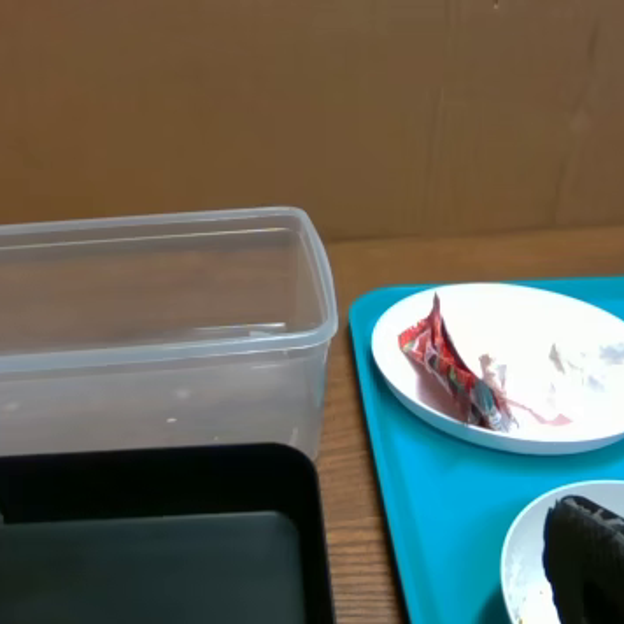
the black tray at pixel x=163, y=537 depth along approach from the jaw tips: 0.138 m.
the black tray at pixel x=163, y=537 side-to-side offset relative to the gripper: Left: 0.057 m.
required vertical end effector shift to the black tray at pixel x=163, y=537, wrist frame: Down: 0.153 m.
